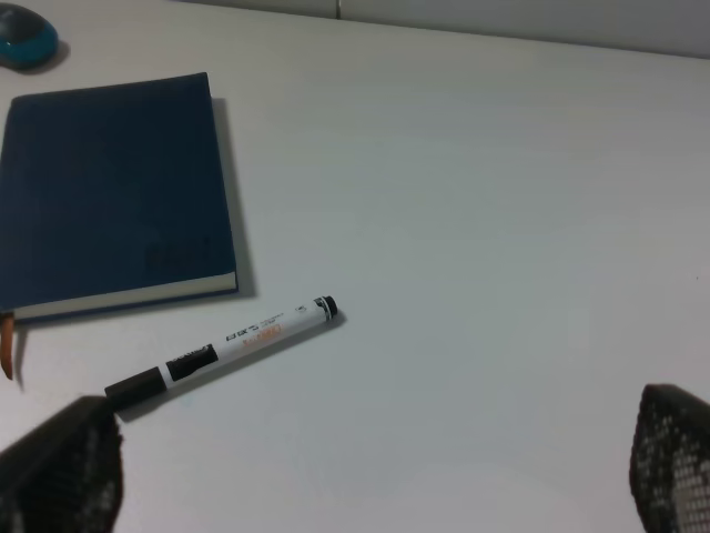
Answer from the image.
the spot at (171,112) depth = 0.53 m.
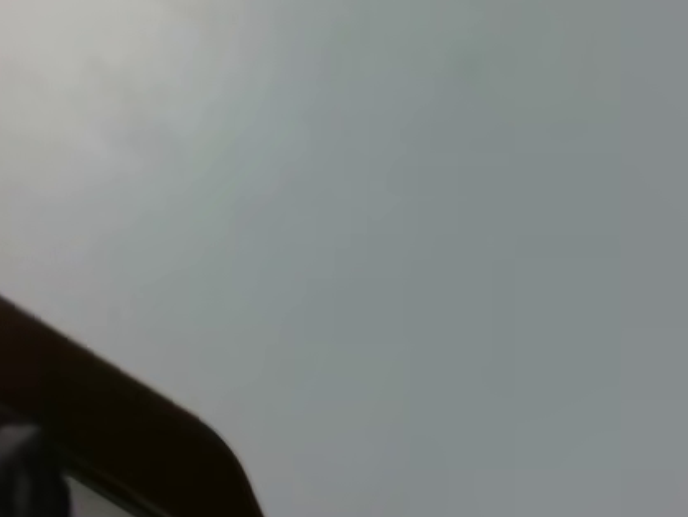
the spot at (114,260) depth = 0.36 m.
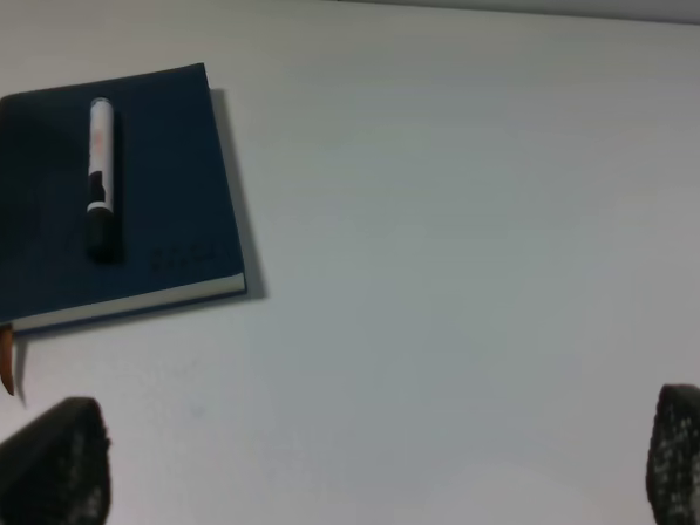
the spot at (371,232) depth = 0.48 m.
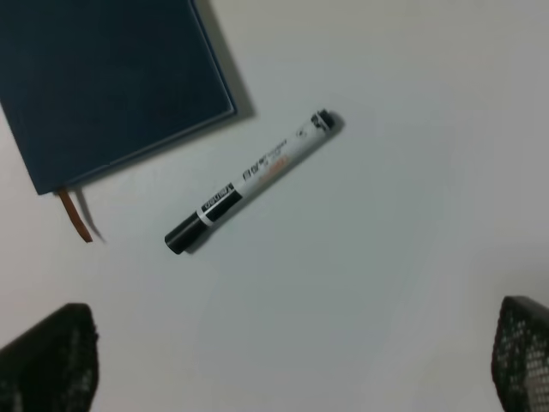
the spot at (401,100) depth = 0.34 m.
